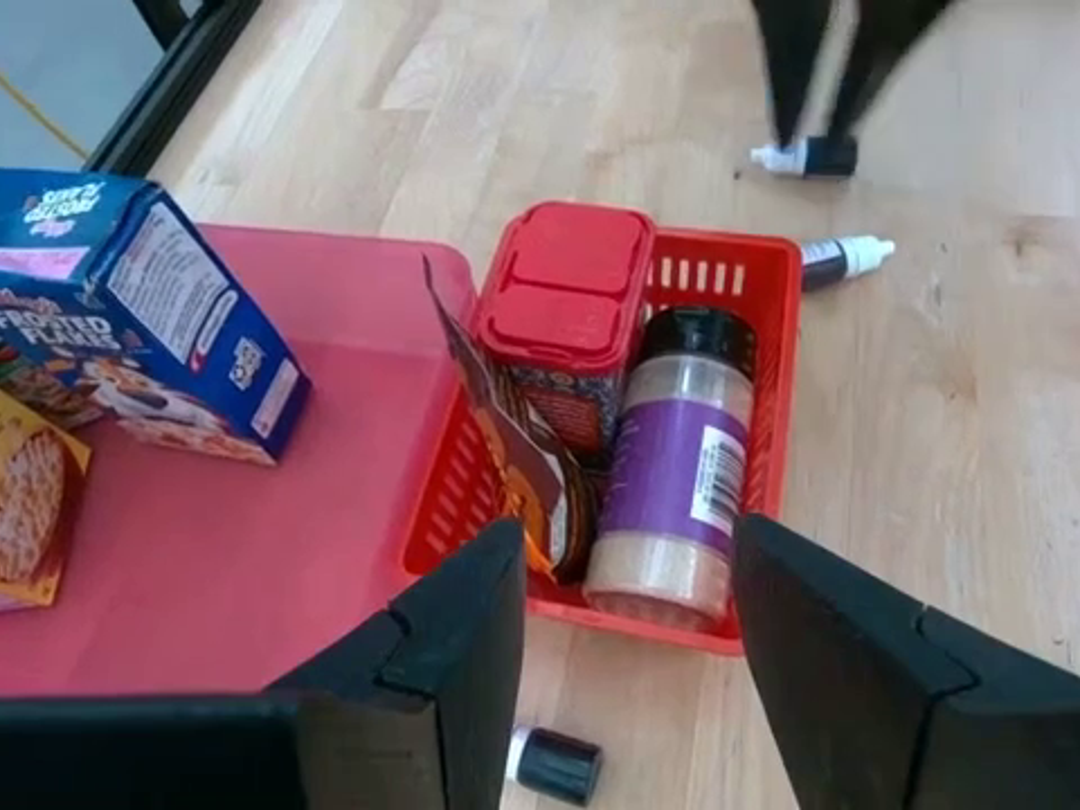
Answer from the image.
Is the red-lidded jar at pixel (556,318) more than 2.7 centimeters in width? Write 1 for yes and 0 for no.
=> 1
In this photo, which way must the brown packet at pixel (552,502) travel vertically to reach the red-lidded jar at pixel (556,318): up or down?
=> up
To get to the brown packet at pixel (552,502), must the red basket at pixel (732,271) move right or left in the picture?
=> left
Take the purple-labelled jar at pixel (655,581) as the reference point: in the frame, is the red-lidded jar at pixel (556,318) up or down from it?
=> up
